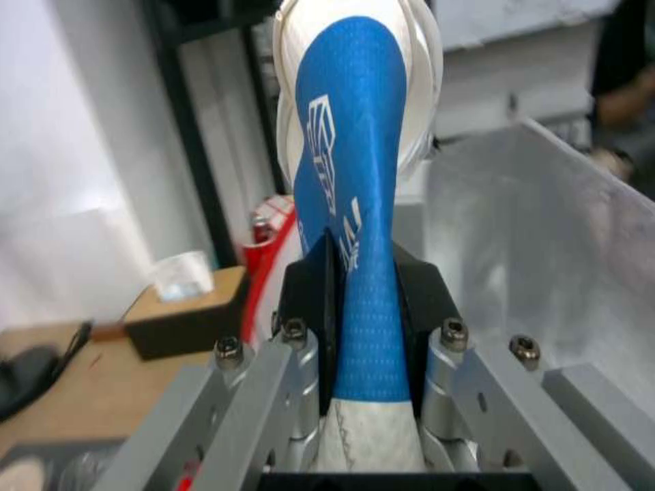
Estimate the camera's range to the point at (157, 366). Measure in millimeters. ~659 millimeters
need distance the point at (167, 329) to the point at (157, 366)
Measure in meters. ~0.060 meters
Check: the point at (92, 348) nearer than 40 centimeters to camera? No
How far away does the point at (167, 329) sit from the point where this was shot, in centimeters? ~65.9 centimeters
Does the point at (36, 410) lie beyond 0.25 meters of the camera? Yes
